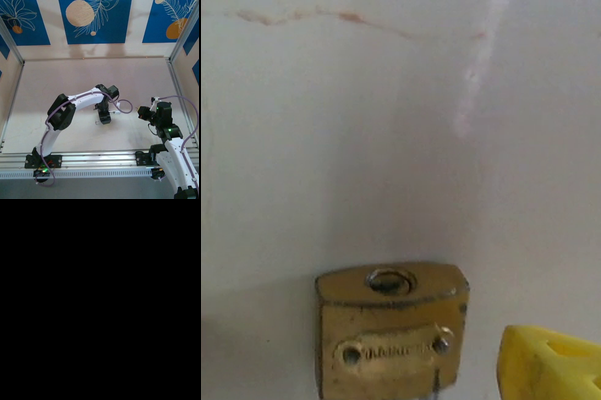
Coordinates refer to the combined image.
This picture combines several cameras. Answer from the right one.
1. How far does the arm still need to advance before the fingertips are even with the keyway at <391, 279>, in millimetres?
Around 8 millimetres to go.
